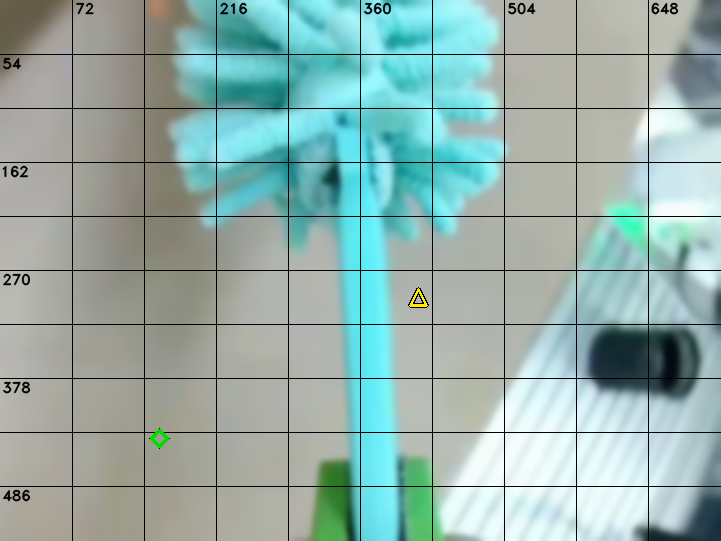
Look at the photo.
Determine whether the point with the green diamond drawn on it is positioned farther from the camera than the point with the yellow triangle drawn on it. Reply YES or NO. NO.
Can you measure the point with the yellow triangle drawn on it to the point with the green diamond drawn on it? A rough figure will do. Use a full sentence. The straight-line distance between the point with the yellow triangle drawn on it and the point with the green diamond drawn on it is 189 mm.
